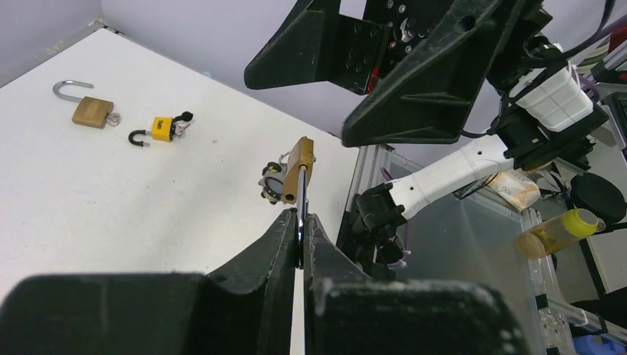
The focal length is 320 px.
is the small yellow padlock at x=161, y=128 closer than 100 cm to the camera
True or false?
true
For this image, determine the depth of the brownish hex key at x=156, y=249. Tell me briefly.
I can't see the brownish hex key here.
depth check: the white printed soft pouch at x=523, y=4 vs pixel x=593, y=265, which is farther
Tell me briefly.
I don't see any white printed soft pouch in this image.
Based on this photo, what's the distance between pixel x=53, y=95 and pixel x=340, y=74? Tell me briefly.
Around 65.5 cm.
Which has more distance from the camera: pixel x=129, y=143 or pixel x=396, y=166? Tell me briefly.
Pixel x=396, y=166, I'd say.
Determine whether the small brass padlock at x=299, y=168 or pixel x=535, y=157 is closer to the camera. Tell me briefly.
Going with the small brass padlock at x=299, y=168.
